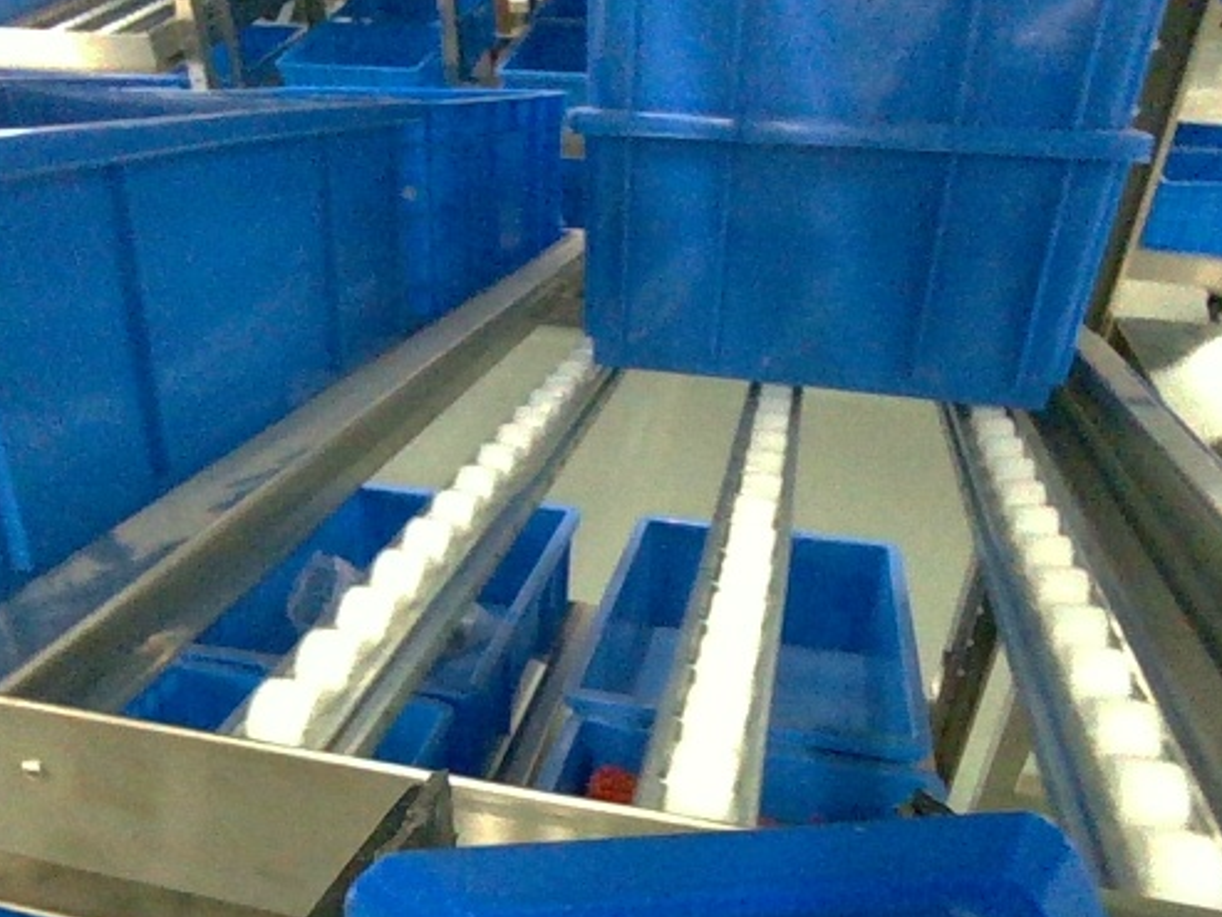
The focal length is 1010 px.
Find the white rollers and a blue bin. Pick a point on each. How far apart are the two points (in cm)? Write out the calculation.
White rollers: pixel (727, 660), depth ≈ 38.7 cm
Blue bin: pixel (863, 214), depth ≈ 62.6 cm
Offset across the image ≈ 29.4 cm
Depth offset = 62.6 - 38.7 = 23.9 cm
Total distance = sqrt(offset across the image^2 + depth offset^2) = sqrt(29.4^2 + 23.9^2) = 37.9 cm
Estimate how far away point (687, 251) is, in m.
0.662
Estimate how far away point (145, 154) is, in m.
0.416
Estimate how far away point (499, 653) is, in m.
1.078
